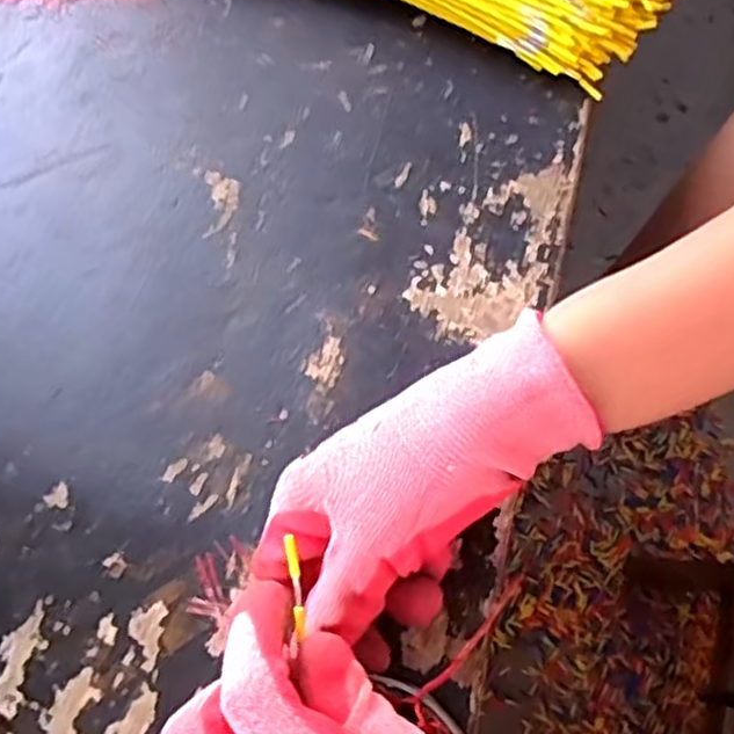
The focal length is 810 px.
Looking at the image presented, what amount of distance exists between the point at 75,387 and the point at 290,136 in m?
0.157

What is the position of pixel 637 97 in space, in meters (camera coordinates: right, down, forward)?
(0.350, -0.336, 1.039)

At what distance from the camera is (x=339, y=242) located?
393 millimetres

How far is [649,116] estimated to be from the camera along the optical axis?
104.2 centimetres

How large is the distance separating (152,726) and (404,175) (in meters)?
0.268

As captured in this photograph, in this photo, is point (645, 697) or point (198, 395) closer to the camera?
point (198, 395)

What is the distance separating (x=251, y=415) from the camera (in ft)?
1.211

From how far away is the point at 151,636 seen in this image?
339 millimetres

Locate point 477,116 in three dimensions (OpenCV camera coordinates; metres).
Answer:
(0.057, -0.118, 0.406)

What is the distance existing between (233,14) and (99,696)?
1.099 feet

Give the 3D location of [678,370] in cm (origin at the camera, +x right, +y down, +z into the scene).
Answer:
(10.7, 0.2, 26.5)

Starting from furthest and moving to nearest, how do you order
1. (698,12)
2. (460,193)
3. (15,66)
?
1. (698,12)
2. (15,66)
3. (460,193)

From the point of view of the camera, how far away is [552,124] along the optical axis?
1.309 feet

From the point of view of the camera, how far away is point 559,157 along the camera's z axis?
39.1 cm

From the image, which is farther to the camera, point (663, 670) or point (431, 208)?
point (663, 670)

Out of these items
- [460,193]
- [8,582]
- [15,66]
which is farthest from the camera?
[15,66]

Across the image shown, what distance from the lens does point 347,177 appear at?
40.6 centimetres

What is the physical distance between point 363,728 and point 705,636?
692 millimetres

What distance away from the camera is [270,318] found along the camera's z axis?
386 millimetres

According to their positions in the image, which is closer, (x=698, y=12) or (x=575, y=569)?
(x=575, y=569)

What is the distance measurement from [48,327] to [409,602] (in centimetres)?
22.2

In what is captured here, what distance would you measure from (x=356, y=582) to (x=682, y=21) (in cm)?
106.0

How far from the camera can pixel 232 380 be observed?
1.240 feet
